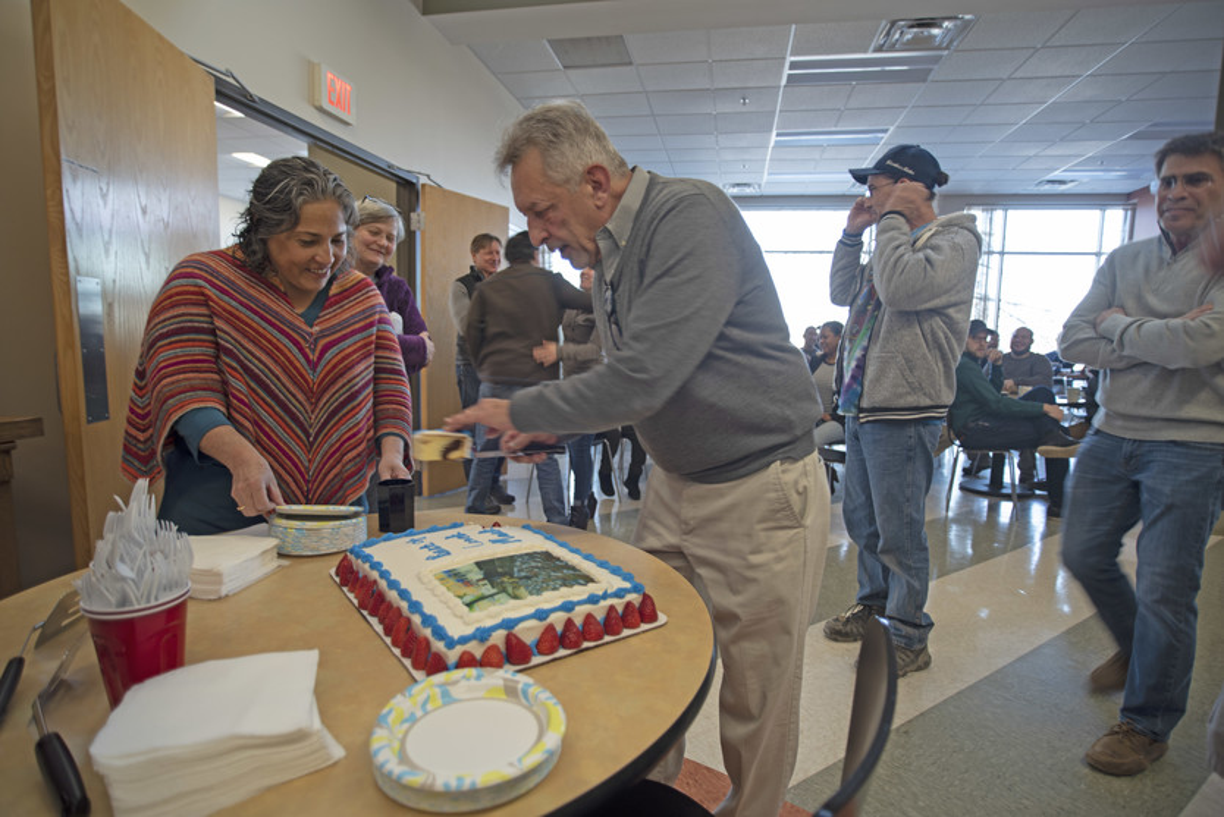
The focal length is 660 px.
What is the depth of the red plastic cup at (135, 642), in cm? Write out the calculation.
Edge pixels: (82, 614), (189, 597)
True span ≈ 10.3 cm
Span in the image = sqrt((189 - 82)^2 + (614 - 597)^2) = 108 px
Depth = focal length * true span / span in the image = 660 * 10.3 / 108 = 62.9 cm
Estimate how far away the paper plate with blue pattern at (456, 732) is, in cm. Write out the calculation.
Edge pixels: (369, 740), (563, 740)
True span ≈ 16.9 cm
Span in the image = 563 - 369 = 194 px
Depth = focal length * true span / span in the image = 660 * 16.9 / 194 = 57.5 cm
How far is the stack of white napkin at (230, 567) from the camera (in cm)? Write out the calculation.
Edge pixels: (192, 563), (284, 563)
True span ≈ 13.6 cm
Span in the image = 284 - 192 = 92 px
Depth = focal length * true span / span in the image = 660 * 13.6 / 92 = 97.6 cm
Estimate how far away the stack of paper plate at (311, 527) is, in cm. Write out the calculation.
Edge pixels: (269, 529), (367, 529)
True span ≈ 16.6 cm
Span in the image = 367 - 269 = 98 px
Depth = focal length * true span / span in the image = 660 * 16.6 / 98 = 111.8 cm
